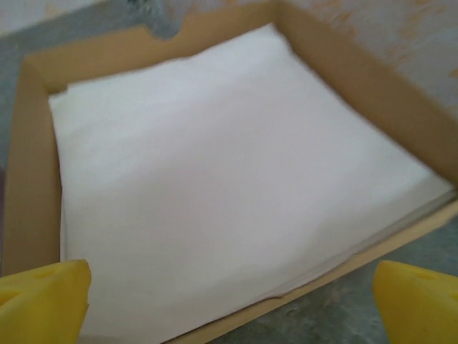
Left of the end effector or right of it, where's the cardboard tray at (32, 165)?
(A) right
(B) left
B
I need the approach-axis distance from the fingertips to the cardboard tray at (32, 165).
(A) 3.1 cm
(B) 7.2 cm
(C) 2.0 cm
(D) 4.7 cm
B
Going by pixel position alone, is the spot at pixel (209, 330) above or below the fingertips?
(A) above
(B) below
B
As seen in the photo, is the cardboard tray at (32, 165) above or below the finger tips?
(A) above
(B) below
A
